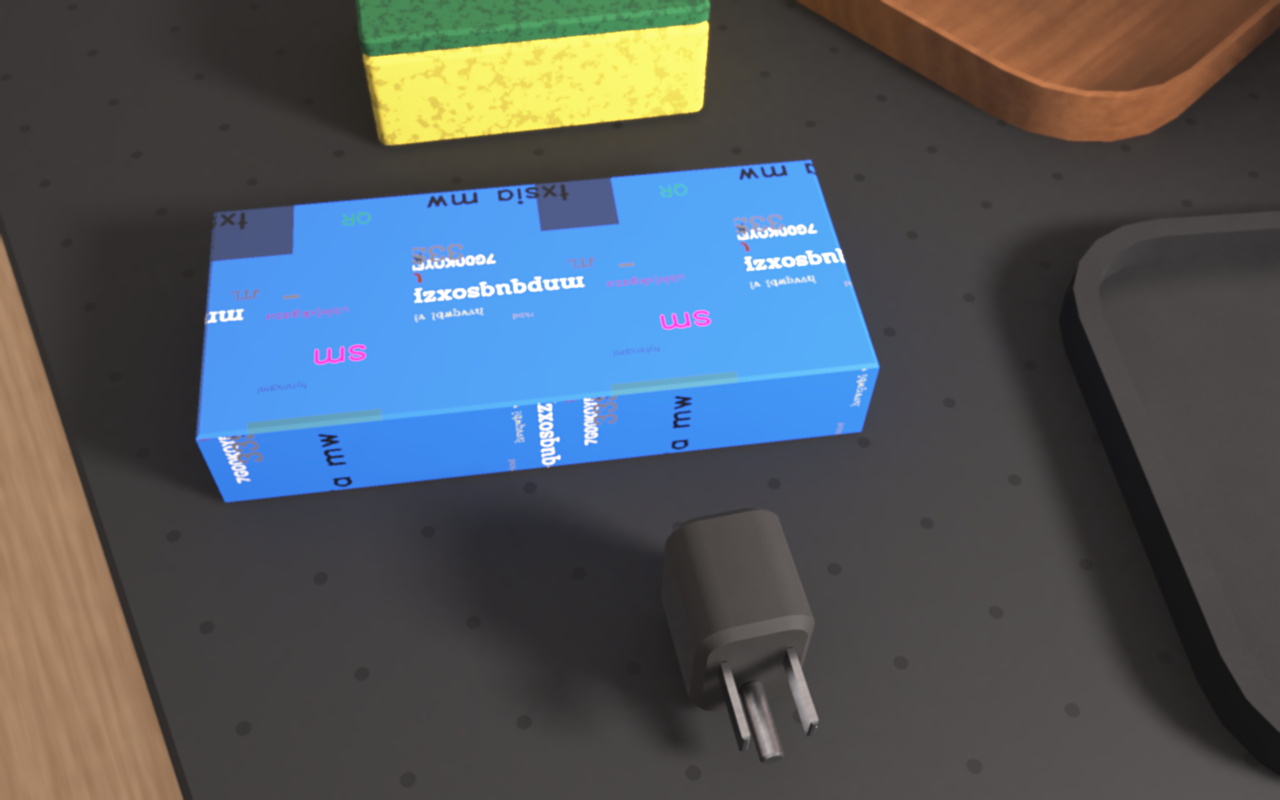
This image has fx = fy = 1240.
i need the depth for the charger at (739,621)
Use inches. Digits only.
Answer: 8.8
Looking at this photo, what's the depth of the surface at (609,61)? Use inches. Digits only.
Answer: 13.2
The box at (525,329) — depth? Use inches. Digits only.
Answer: 10.8
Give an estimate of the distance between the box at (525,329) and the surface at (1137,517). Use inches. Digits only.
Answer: 5.6
